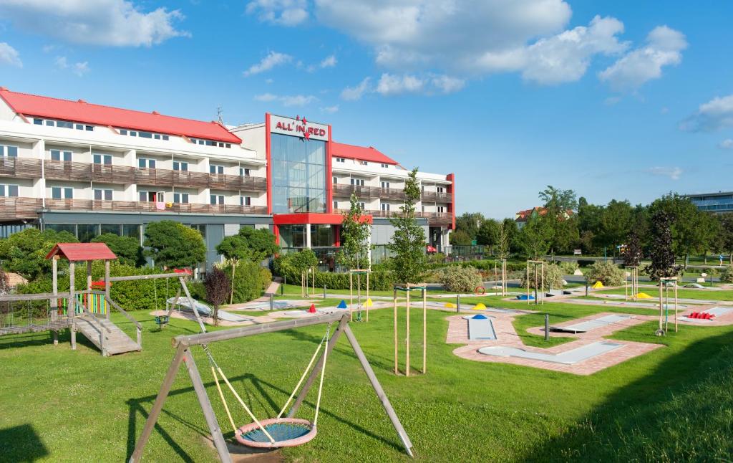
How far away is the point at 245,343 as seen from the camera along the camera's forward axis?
1645cm

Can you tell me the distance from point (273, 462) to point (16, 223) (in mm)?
36282

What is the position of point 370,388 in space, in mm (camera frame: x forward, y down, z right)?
(11320, 3384, 85)

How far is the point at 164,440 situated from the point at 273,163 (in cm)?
4256

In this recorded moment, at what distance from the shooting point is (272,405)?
10.3 meters

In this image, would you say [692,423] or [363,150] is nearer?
[692,423]

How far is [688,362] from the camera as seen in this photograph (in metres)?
13.9

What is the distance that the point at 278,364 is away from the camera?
44.3 ft

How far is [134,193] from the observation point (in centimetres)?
4031

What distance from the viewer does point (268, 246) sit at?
136 ft

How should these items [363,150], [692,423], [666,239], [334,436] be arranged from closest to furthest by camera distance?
1. [692,423]
2. [334,436]
3. [666,239]
4. [363,150]

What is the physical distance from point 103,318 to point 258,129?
35009 mm

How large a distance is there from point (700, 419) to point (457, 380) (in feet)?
19.2

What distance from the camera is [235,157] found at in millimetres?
46594

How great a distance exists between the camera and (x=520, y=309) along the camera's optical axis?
2598 centimetres

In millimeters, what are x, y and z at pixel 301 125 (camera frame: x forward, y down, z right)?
(51375, -10319, -6402)

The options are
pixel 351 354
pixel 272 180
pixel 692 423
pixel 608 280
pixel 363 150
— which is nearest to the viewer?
pixel 692 423

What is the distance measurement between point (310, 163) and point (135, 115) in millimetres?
16281

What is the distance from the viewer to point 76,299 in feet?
54.8

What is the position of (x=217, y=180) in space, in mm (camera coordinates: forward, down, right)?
(45062, -4326, -12733)

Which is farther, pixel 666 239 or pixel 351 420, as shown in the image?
pixel 666 239

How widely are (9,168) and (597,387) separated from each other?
37.0 m

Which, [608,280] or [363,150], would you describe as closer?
[608,280]
